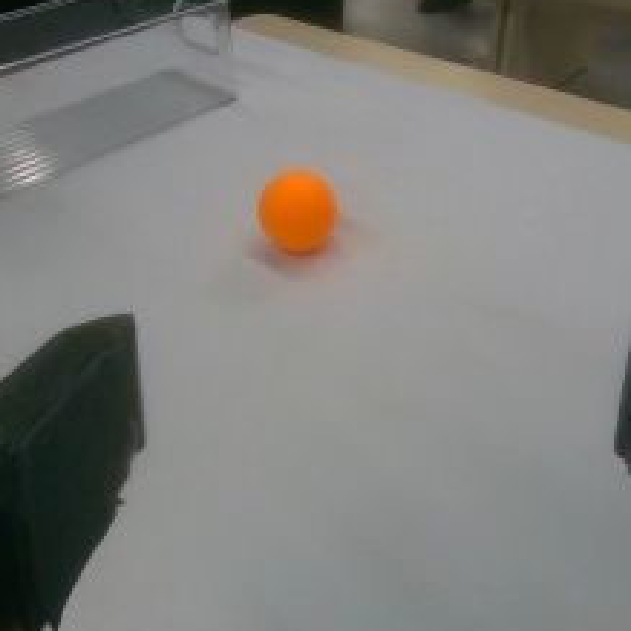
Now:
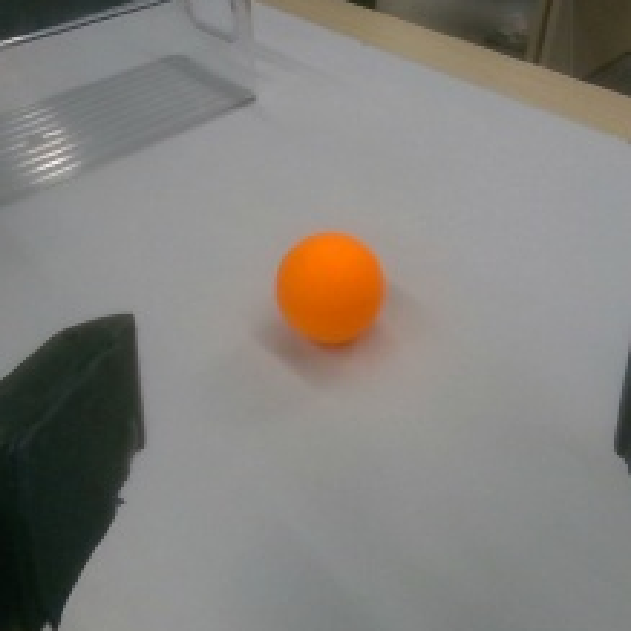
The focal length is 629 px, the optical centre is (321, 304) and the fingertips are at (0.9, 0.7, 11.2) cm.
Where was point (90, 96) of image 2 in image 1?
[108, 97]
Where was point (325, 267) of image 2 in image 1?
[293, 192]
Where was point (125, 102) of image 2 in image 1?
[134, 102]
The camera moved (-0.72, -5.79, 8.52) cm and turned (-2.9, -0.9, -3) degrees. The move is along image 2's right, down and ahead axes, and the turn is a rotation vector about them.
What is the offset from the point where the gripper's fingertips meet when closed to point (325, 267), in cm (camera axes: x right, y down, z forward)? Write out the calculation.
Same point in image 1: (293, 192)
Lens distortion: small
Corrected for the turn = (293, 192) rotated by (2.9, 0.9, 3) degrees = (309, 158)
Shift in y = 158 - 267 = -109 px
Pixels from centre = 158 - 304 = -146 px
Depth = (focal length * move down - pixels from centre * move ahead) / shift = (629 * (-5.79) - (-146) * 8.52) / (-109) = (-3641.91 - (-1243.92)) / (-109) = -2397.99 / (-109) = 22.0 cm
Right of the camera = (x - centre x) * depth / focal length = (325 - 321) * 22.0 / 629 = 0.1 cm
Down from the camera = (y - centre y) * depth / focal length = (267 - 304) * 22.0 / 629 = -1.3 cm
From the fingertips = (right, down, depth) - fingertips = (0.1, -1.3, 22.0) - (0.9, 0.7, 11.2) = (-0.8, -2.0, 10.8) cm
Between the fingers? no
